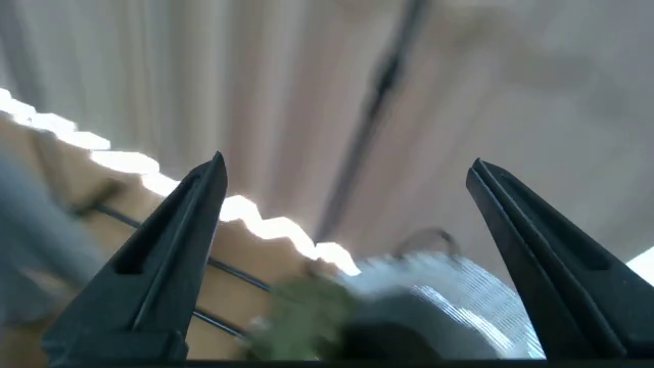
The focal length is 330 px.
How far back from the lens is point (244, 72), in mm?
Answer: 826 mm.
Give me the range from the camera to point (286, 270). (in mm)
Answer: 1036 mm.
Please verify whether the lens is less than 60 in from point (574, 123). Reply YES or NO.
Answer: YES.
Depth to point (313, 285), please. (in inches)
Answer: 19.2 in.
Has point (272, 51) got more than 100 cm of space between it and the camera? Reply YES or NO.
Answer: NO.
